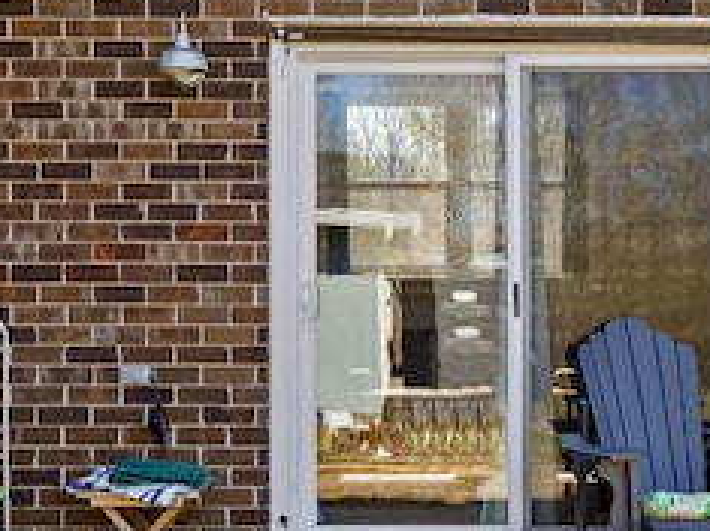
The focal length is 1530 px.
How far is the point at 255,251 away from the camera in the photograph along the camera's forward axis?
5.59 metres

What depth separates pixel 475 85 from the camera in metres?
5.65

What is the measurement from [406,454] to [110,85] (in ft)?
5.64

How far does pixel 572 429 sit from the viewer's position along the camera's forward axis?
217 inches

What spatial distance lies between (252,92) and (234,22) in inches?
10.2

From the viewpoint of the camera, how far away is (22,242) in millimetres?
5650

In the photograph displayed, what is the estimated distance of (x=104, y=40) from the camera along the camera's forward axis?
18.5ft

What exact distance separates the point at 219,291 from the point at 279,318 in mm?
239

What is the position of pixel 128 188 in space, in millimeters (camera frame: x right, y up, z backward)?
(-818, 277, -5639)

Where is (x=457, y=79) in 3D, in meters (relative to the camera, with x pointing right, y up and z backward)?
(0.38, 0.68, -5.66)

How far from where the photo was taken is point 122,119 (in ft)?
18.5

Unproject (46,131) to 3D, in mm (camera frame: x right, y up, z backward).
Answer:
(-1111, 484, -5661)

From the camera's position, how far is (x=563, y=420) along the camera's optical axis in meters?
5.54

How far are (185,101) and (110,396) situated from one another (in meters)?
1.11

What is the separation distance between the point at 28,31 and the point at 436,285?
1.74 meters

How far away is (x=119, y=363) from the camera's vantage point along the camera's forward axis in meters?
5.61

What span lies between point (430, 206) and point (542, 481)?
3.58 ft

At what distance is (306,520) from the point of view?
18.4ft
